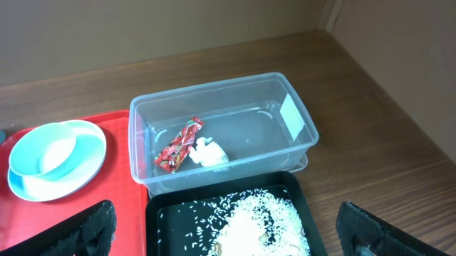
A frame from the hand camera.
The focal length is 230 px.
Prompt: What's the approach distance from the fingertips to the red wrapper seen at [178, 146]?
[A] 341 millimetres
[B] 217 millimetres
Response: A

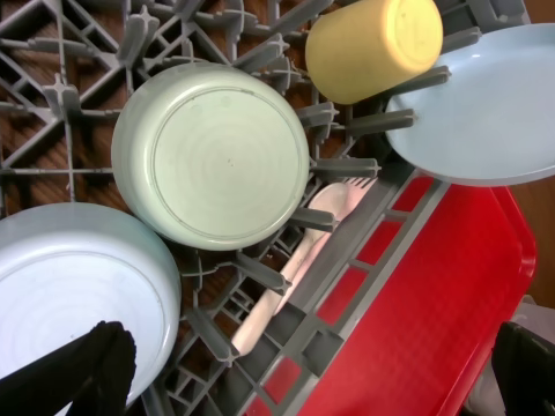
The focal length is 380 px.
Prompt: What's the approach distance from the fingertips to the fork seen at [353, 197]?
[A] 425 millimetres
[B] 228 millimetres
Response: B

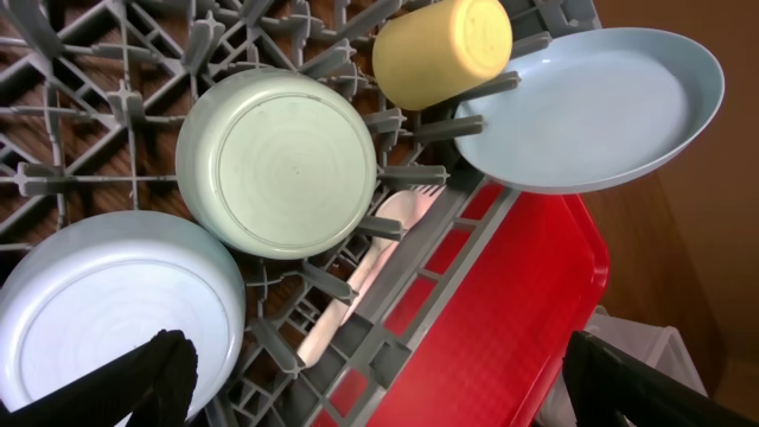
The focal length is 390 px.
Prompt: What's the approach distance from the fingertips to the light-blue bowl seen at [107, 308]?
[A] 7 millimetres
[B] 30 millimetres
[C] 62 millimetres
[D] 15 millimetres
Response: C

